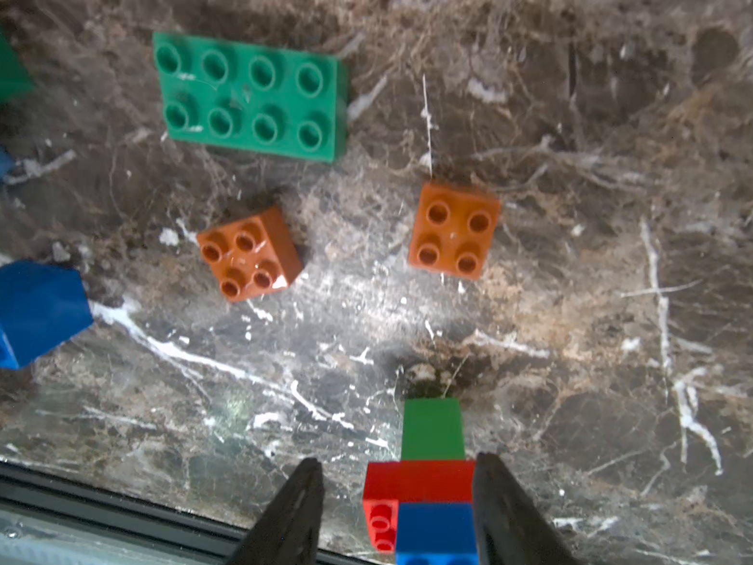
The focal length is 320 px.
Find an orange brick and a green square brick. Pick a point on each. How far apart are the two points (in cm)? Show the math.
Orange brick: pixel (248, 250), depth: about 13.6 cm
Green square brick: pixel (251, 97), depth: about 11.6 cm
Gap in the image plane: about 5.0 cm
Depth gap = 13.6 - 11.6 = 2.0 cm
Distance = sqrt(gap in the image plane^2 + depth gap^2) = sqrt(5.0^2 + 2.0^2) = 5.4 cm
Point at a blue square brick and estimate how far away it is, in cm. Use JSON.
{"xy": [16, 292], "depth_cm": 14.8}
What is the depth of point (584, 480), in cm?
21.3
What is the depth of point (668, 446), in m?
0.20
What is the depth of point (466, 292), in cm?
16.3
